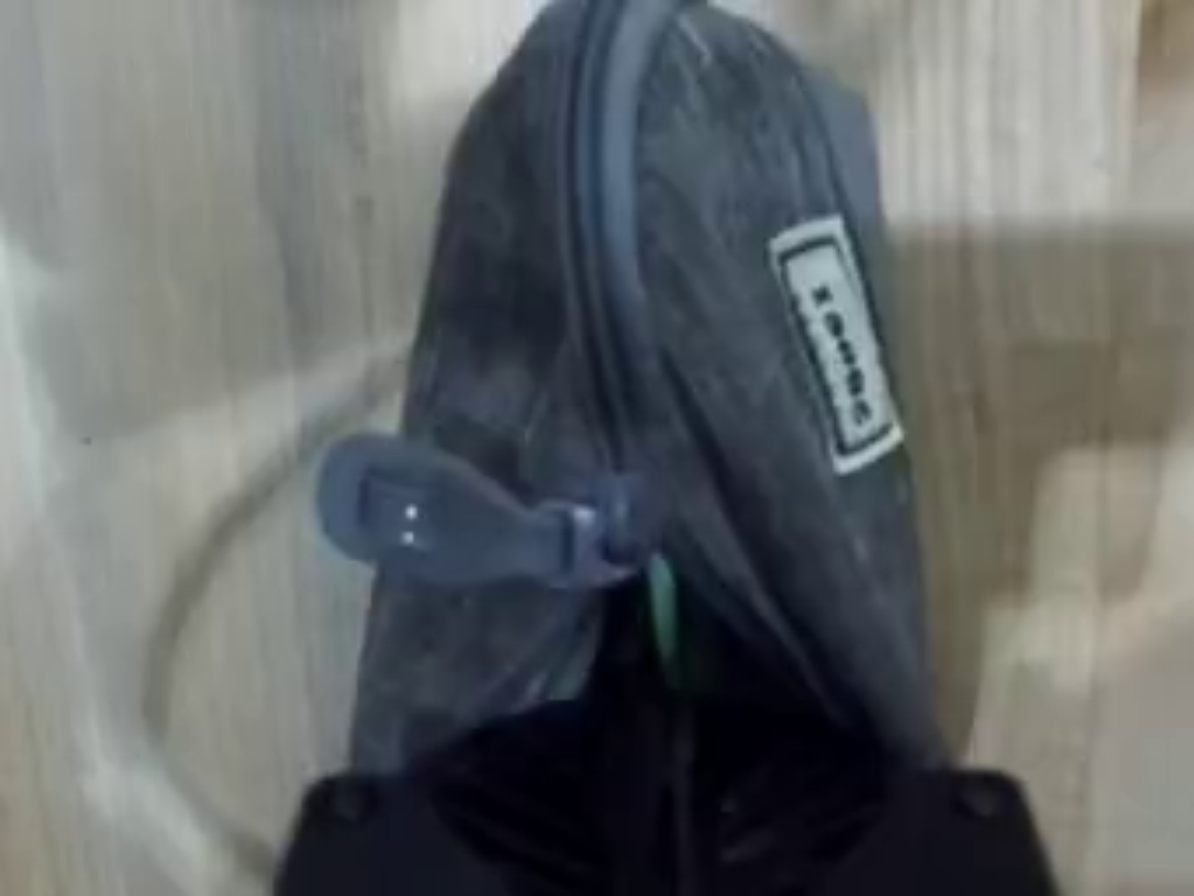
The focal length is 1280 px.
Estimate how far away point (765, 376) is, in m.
0.184
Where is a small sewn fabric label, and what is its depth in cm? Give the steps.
Pixel: (814, 257)
Edge pixels: (805, 224), (875, 463)
Span in pixels = sqrt((875 - 805)^2 + (463 - 224)^2) = 249 px
True span: about 3.8 cm
Distance from the camera = focal length * true span / span in pixels = 1280 * 3.8 / 249 = 19.5 cm
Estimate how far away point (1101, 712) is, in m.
0.248
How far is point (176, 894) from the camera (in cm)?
28.9
